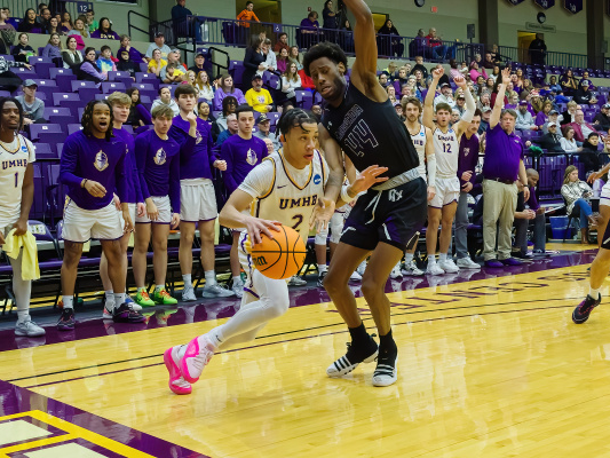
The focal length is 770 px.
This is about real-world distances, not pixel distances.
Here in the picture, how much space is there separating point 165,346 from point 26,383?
1264 millimetres

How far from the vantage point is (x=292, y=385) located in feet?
15.0

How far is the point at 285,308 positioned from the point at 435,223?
5601 mm

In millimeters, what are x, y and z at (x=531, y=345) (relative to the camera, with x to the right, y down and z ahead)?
(1603, 822, 5444)

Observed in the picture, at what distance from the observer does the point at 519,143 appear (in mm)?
10045

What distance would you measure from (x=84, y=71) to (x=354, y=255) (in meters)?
9.82

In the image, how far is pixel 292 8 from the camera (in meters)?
23.8

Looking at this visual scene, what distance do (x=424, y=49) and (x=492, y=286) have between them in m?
15.9

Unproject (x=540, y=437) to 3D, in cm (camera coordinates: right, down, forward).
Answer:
(104, 92, 340)

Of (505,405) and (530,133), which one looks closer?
(505,405)

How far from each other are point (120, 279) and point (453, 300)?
3217mm

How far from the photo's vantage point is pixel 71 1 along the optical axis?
1738 centimetres

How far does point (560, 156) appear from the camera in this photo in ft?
47.5

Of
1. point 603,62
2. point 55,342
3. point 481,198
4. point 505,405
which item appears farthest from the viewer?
point 603,62

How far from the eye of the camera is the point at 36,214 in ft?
28.6

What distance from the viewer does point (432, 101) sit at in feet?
29.5

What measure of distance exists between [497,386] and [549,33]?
29.4 meters

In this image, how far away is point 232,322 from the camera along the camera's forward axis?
4.35 m

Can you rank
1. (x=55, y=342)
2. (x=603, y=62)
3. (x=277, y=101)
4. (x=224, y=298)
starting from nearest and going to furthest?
(x=55, y=342) → (x=224, y=298) → (x=277, y=101) → (x=603, y=62)

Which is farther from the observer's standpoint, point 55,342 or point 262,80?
point 262,80

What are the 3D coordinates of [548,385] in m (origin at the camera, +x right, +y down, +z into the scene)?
(1.37, 0.88, 4.33)

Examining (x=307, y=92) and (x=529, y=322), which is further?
(x=307, y=92)

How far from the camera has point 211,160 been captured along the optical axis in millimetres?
8423
